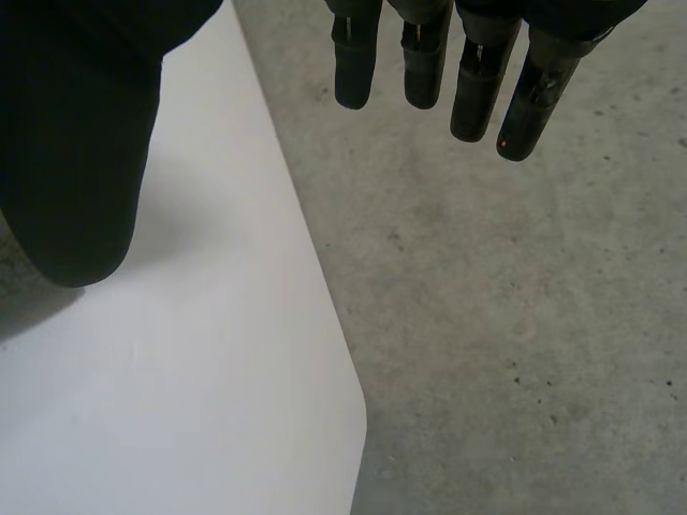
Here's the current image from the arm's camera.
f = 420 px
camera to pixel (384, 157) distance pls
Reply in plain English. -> Around 532 mm.
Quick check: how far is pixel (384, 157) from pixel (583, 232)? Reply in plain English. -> My estimate is 261 mm.
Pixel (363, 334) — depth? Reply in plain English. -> 594 mm.
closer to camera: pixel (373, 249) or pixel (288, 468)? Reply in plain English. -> It looks like pixel (288, 468) is nearer.
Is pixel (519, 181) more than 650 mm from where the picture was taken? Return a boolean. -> false
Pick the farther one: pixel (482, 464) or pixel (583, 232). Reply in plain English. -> Pixel (482, 464), by depth.
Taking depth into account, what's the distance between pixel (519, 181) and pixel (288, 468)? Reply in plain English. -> Just about 408 mm.
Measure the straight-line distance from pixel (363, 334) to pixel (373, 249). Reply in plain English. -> They're about 123 mm apart.
